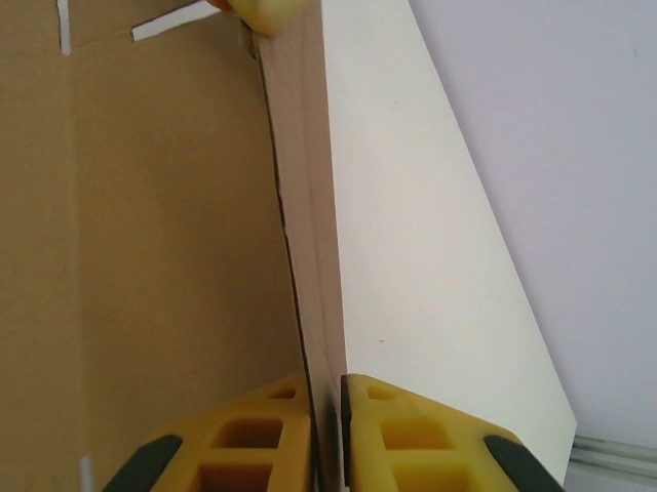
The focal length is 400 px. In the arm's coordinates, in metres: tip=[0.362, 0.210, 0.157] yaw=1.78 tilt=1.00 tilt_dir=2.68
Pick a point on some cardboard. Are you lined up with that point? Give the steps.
Cardboard: pixel (115, 322)
Spot straight below the gripper: (133, 376)
Gap right in the image ≈ -0.016 m
Gap up in the image ≈ 0.024 m
Image right, in the arm's axes = (cos(yaw), sin(yaw)) = (cos(1.78), sin(1.78)) = (-0.208, 0.978)
Image up, in the arm's axes = (-sin(yaw), cos(yaw)) = (-0.978, -0.208)
Move = gap right × image right + gap up × image up = -0.016 × (-0.208, 0.978) + 0.024 × (-0.978, -0.208) = (-0.020, -0.021) m
New position = tip + move = (0.362, 0.210) + (-0.020, -0.021) = (0.342, 0.189) m
Distance to move = √((-0.020)² + (-0.021)²) = 0.029 m
Lined up (within 0.02 m)? 0.029 ≥ 0.02, so no
